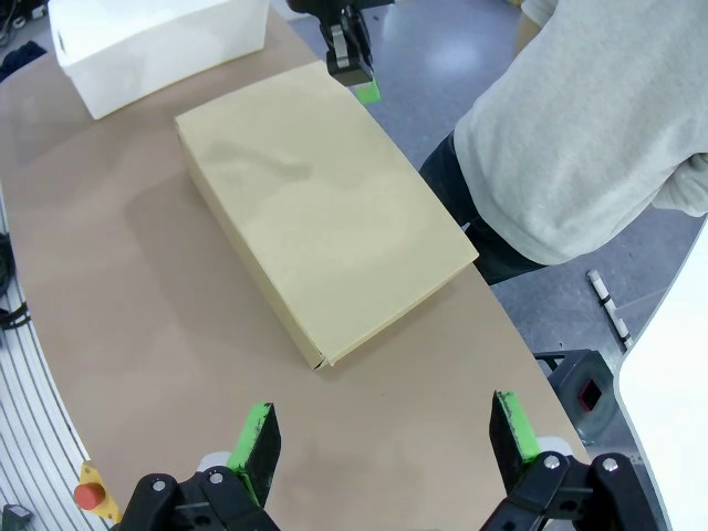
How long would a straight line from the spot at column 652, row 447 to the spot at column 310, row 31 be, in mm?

2220mm

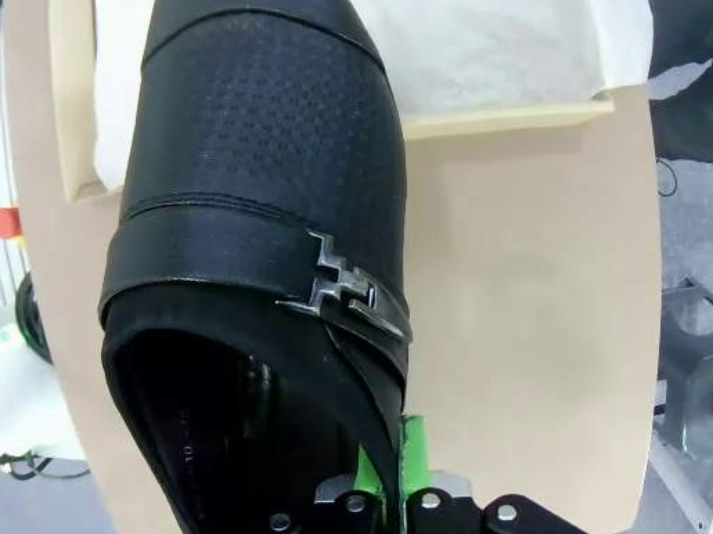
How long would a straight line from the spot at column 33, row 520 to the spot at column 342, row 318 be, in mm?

2361mm

